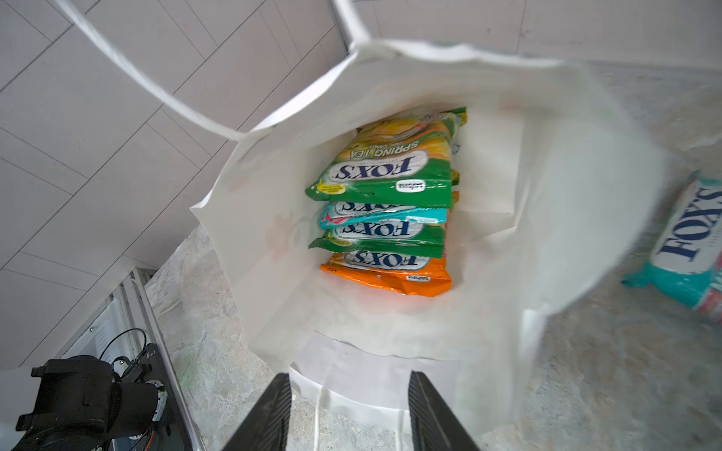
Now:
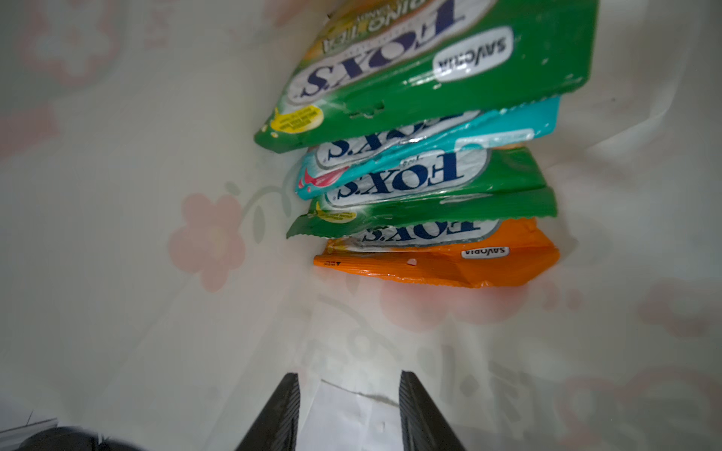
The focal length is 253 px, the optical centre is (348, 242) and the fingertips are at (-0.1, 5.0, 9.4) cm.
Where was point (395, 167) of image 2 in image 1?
[377, 222]
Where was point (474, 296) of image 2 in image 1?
[409, 302]
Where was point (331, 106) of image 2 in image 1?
[350, 187]
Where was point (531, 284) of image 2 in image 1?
[437, 298]
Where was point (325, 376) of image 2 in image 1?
[317, 329]
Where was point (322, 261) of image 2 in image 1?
[325, 267]
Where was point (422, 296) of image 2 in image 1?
[380, 297]
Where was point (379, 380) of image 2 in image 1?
[347, 335]
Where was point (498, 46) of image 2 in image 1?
[419, 185]
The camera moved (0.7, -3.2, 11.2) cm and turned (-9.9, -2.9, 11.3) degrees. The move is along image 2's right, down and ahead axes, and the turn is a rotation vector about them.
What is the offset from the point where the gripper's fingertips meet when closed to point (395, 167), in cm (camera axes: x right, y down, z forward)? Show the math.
Same point in image 1: (377, 222)
Lens distortion: small
With the camera's turn undone = (377, 222) rotated by (9.9, 2.9, -11.3) degrees = (382, 170)
Parallax in x = 382 - 395 = -13 px
Pixels from centre = 382 - 348 = 34 px
Depth = (focal length * move right - pixels from centre * move ahead) / parallax = (253 * 0.7 - 34 * 11.2) / (-13) = (177.1 - 380.8) / (-13) = -203.7 / (-13) = 15.7 cm
Right of the camera ~ 3.0 cm
Down from the camera ~ -4.4 cm
Offset = (right, down, depth) - fingertips = (3.0, -4.4, 15.7) - (-0.1, 5.0, 9.4) = (3.1, -9.4, 6.3) cm
Would the fingertips close on that exact spot? no
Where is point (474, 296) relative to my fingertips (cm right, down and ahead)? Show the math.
Same point in image 1: (409, 302)
Lens distortion: small, but non-square pixels can throw off triangulation
Depth by eye ~ 14.7 cm
Right of the camera ~ 7.3 cm
Down from the camera ~ 2.9 cm
Offset = (right, down, depth) - fingertips = (7.3, 2.9, 14.7) - (-0.1, 5.0, 9.4) = (7.4, -2.1, 5.3) cm
Would the fingertips close on that exact spot? no
